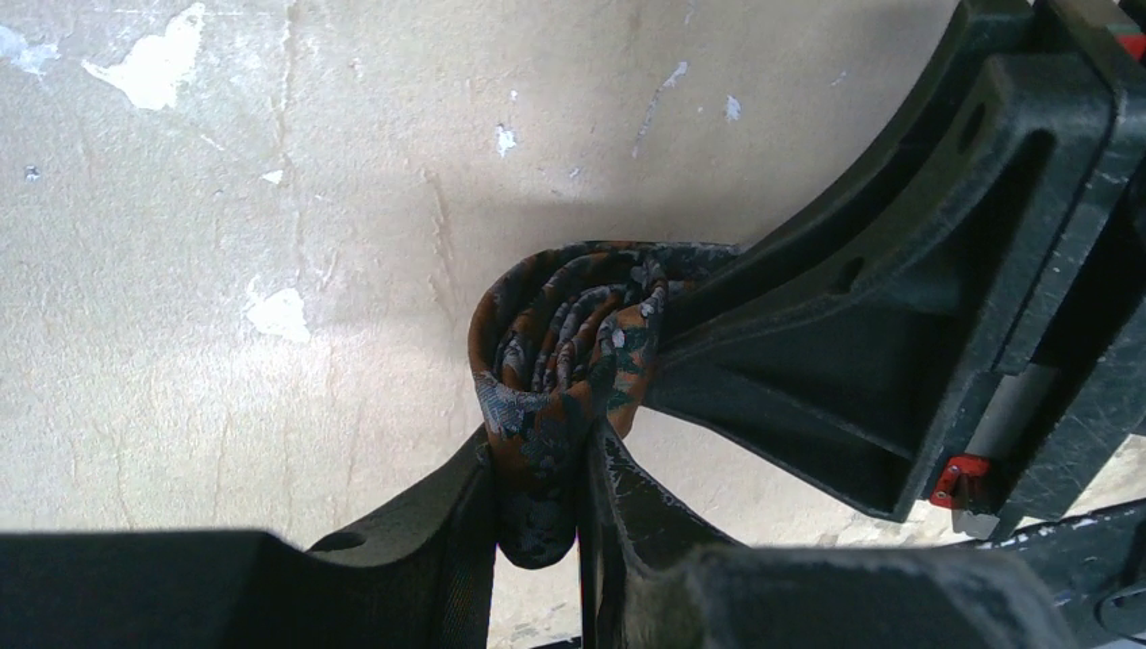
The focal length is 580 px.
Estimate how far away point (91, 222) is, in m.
0.15
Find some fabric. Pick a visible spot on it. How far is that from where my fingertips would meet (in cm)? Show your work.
Where the fingertips would meet: at (551, 428), depth ≈ 14.8 cm
Fabric: at (570, 311), depth ≈ 16.4 cm
Ahead = object depth - fingertip depth = 16.4 - 14.8 = 1.6 cm
Right of the fingertips ≈ 0.5 cm
Down from the fingertips ≈ -3.0 cm
Straight-line distance = √(ahead² + right² + down²) = √(1.6² + 0.5² + (-3.0)²) = 3.4 cm
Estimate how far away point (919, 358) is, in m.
0.12
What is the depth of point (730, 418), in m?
0.16
